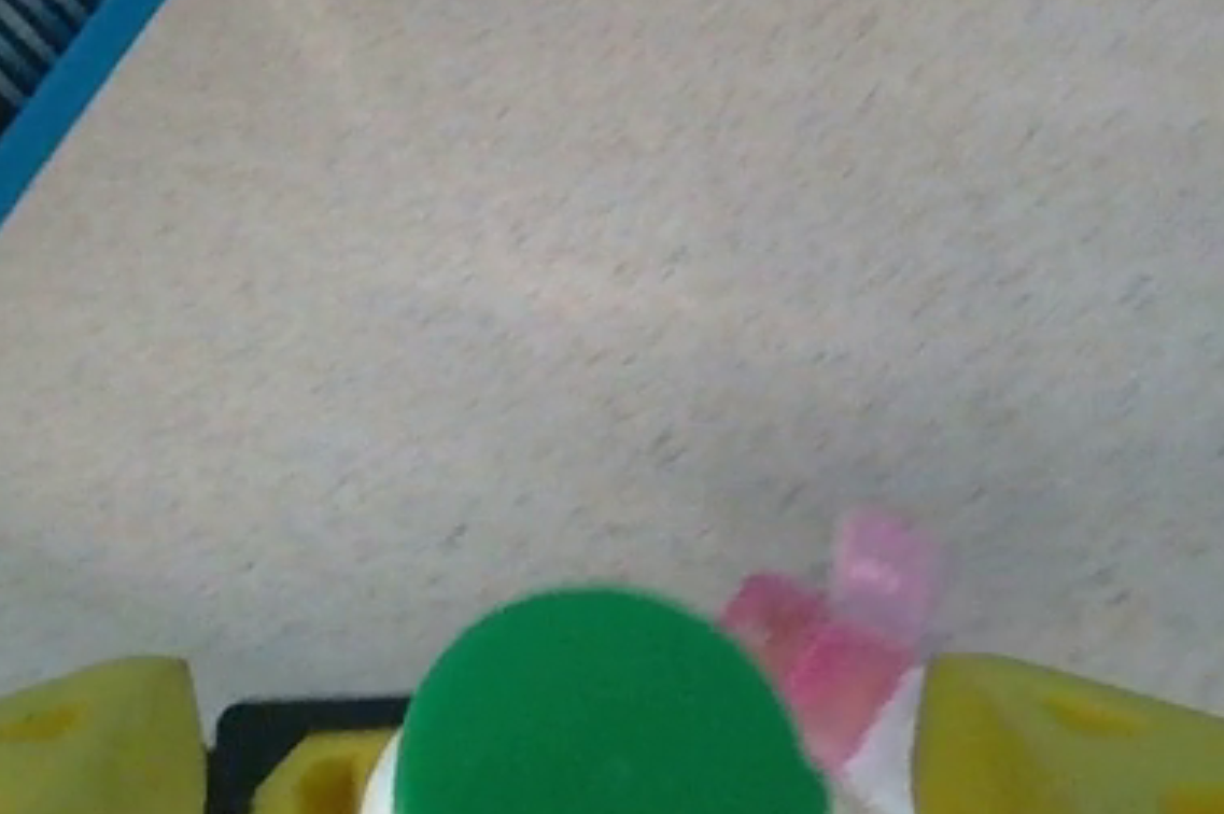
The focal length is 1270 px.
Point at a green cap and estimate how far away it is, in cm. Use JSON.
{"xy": [608, 789], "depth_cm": 11.7}
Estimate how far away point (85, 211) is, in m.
0.706
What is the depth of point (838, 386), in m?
0.447
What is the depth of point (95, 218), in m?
0.701
